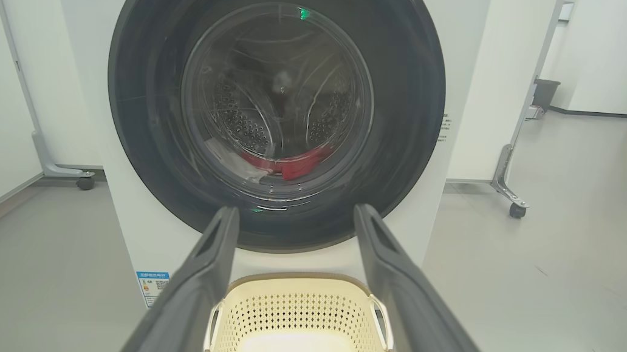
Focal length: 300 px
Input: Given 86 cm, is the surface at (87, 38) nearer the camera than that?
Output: Yes
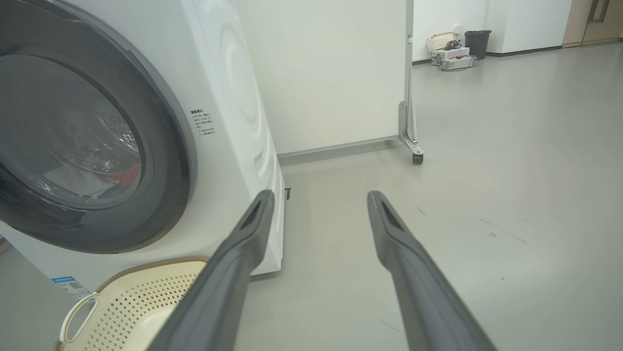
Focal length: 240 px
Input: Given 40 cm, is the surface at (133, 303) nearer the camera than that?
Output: No
